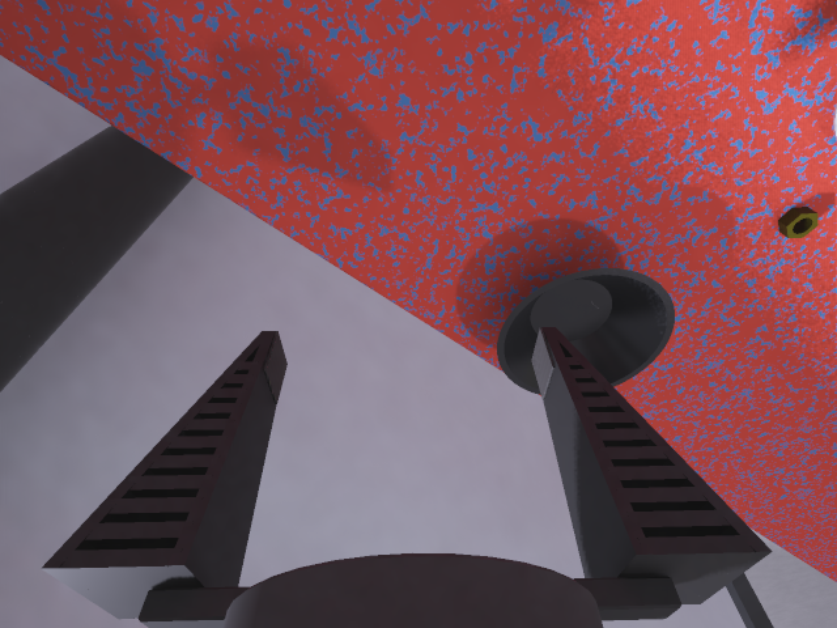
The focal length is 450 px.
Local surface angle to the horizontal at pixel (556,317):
0°
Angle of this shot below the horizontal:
50°
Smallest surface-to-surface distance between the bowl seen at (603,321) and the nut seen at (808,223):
6.3cm
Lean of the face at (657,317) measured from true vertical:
39°
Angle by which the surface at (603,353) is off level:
51°
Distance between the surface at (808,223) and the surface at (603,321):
10.1cm
